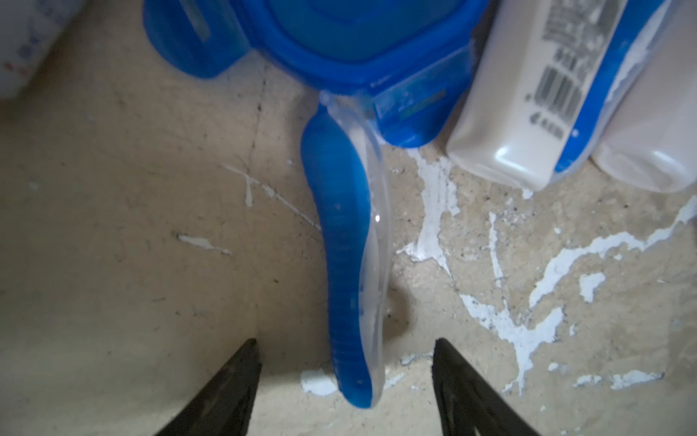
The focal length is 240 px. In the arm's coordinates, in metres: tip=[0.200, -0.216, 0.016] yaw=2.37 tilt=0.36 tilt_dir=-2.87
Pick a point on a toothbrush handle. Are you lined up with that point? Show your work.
Toothbrush handle: at (339, 226)
Where the gripper would land: (346, 354)
Offset right in the picture ≈ -0.004 m
Offset up in the picture ≈ 0.049 m
Picture right, in the arm's axes = (cos(yaw), sin(yaw)) = (cos(2.37), sin(2.37)) = (-0.717, 0.697)
Picture up, in the arm's axes = (-sin(yaw), cos(yaw)) = (-0.697, -0.717)
Move = offset right × picture right + offset up × picture up = -0.004 × (-0.717, 0.697) + 0.049 × (-0.697, -0.717) = (-0.031, -0.038) m
Goal = tip + move = (0.200, -0.216) + (-0.031, -0.038) = (0.169, -0.254) m
Length of the move = √((-0.031)² + (-0.038)²) = 0.049 m
Lined up (within 0.02 m)? 0.049 ≥ 0.02, so no
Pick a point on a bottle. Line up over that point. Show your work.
Bottle: at (528, 94)
Where the gripper would land: (346, 354)
Offset right in the picture ≈ 0.048 m
Offset up in the picture ≈ 0.086 m
Picture right, in the arm's axes = (cos(yaw), sin(yaw)) = (cos(2.37), sin(2.37)) = (-0.717, 0.697)
Picture up, in the arm's axes = (-sin(yaw), cos(yaw)) = (-0.697, -0.717)
Move = offset right × picture right + offset up × picture up = 0.048 × (-0.717, 0.697) + 0.086 × (-0.697, -0.717) = (-0.094, -0.028) m
Goal = tip + move = (0.200, -0.216) + (-0.094, -0.028) = (0.106, -0.244) m
Length of the move = √((-0.094)² + (-0.028)²) = 0.098 m
Already lined up (within 0.02 m)? 0.098 ≥ 0.02, so no
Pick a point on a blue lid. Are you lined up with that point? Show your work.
Blue lid: at (339, 38)
Where the gripper would land: (346, 354)
Offset right in the picture ≈ -0.004 m
Offset up in the picture ≈ 0.101 m
Picture right, in the arm's axes = (cos(yaw), sin(yaw)) = (cos(2.37), sin(2.37)) = (-0.717, 0.697)
Picture up, in the arm's axes = (-sin(yaw), cos(yaw)) = (-0.697, -0.717)
Move = offset right × picture right + offset up × picture up = -0.004 × (-0.717, 0.697) + 0.101 × (-0.697, -0.717) = (-0.068, -0.075) m
Goal = tip + move = (0.200, -0.216) + (-0.068, -0.075) = (0.132, -0.291) m
Length of the move = √((-0.068)² + (-0.075)²) = 0.101 m
Lined up (within 0.02 m)? 0.101 ≥ 0.02, so no
